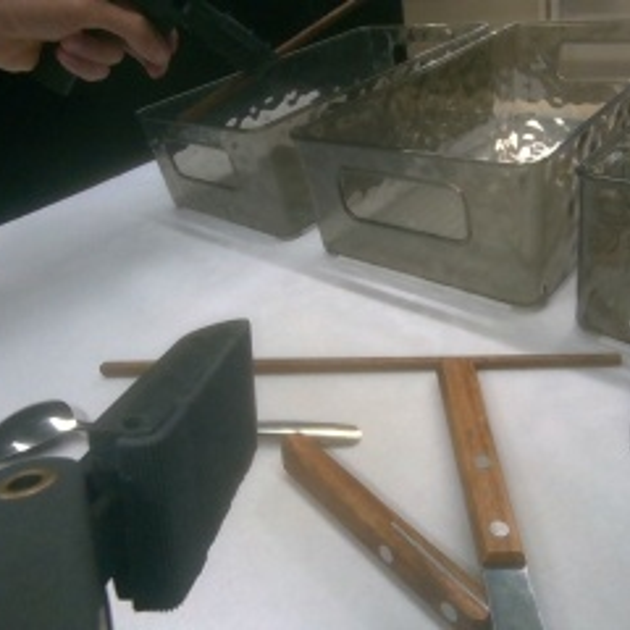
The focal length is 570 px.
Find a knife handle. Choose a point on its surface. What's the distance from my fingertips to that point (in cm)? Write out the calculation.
Where the fingertips would meet: pixel (438, 348), depth ≈ 11.2 cm
Knife handle: pixel (452, 594), depth ≈ 16.0 cm
Ahead = object depth − fingertip depth = 16.0 − 11.2 = 4.8 cm
Right of the fingertips ≈ 0.8 cm
Down from the fingertips ≈ 7.2 cm
Straight-line distance = √(ahead² + right² + down²) = √(4.8² + 0.8² + 7.2²) = 8.7 cm
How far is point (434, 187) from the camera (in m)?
0.287
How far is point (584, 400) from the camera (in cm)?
22.9
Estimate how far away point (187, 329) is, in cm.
31.7
